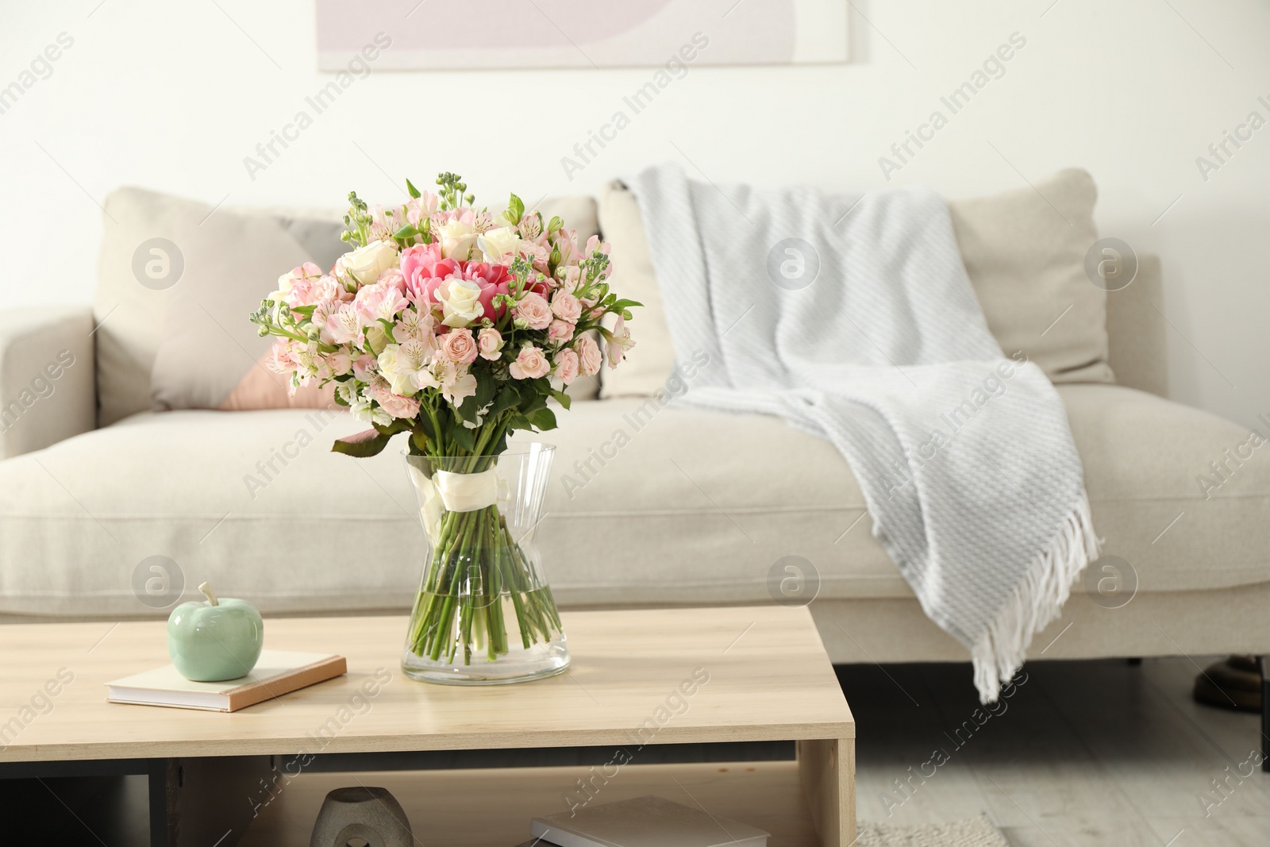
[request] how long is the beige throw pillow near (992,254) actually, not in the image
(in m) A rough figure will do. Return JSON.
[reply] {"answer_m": 0.9}
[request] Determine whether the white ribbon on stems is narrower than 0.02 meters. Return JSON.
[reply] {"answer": false}
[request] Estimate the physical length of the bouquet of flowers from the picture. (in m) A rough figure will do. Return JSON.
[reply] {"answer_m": 0.5}
